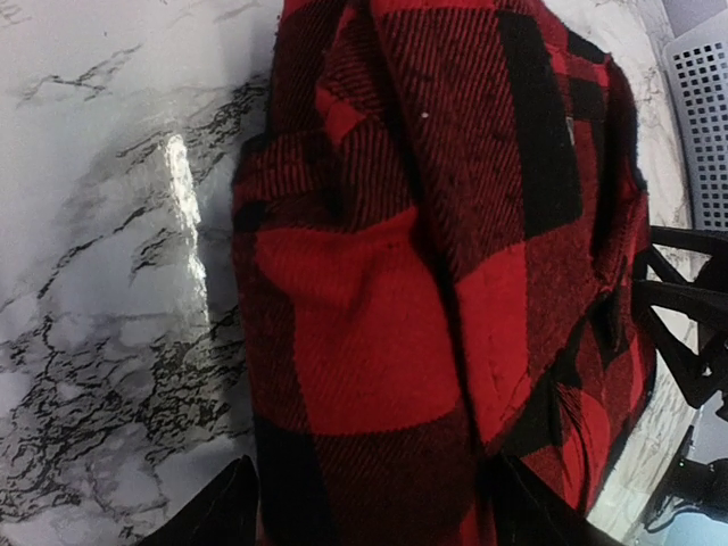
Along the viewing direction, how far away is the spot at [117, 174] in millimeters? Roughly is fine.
About 79mm from the camera.
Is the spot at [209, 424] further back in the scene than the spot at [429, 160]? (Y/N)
Y
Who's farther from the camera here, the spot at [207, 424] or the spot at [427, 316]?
The spot at [207, 424].
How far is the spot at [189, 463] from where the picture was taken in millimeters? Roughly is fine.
Somewhere near 92mm.
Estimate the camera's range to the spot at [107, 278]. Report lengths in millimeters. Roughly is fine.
Roughly 80mm from the viewpoint.
